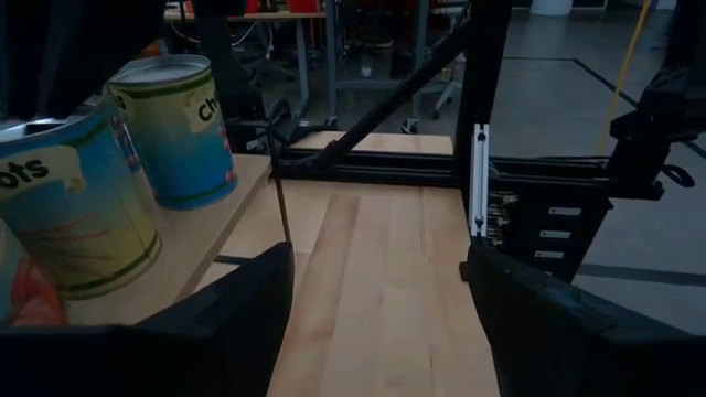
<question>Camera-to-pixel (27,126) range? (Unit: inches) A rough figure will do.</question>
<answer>7 in</answer>
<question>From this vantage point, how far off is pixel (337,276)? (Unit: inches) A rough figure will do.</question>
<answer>16 in</answer>
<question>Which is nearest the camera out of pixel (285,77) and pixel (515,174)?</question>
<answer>Pixel (515,174)</answer>
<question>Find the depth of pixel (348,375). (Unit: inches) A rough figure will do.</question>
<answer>12 in</answer>
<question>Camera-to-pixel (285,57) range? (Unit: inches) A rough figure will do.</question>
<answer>131 in</answer>
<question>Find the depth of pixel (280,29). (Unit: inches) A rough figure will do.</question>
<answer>124 in</answer>
